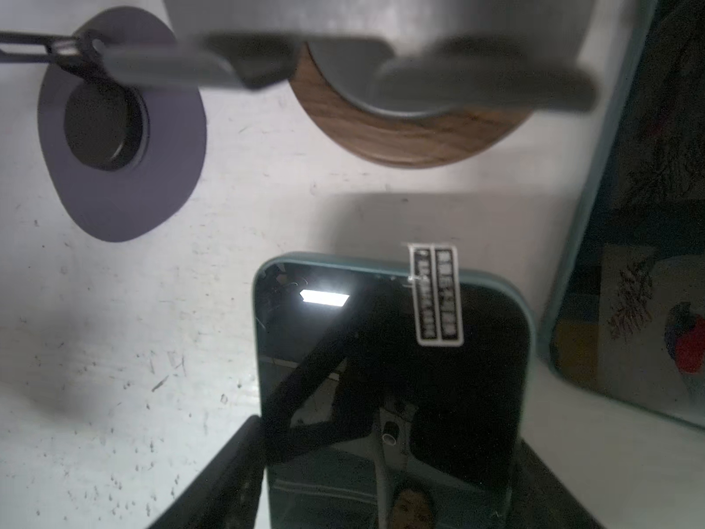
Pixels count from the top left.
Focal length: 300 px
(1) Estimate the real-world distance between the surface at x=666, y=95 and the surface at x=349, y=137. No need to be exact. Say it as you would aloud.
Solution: eighty-three millimetres
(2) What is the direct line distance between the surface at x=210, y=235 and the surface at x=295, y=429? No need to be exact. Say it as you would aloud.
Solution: seventy-five millimetres
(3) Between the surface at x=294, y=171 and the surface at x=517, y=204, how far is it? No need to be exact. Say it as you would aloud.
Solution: seventy-five millimetres
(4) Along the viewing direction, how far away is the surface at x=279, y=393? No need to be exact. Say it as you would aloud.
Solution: eighty-nine millimetres
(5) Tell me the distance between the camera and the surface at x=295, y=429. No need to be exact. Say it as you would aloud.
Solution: ninety millimetres
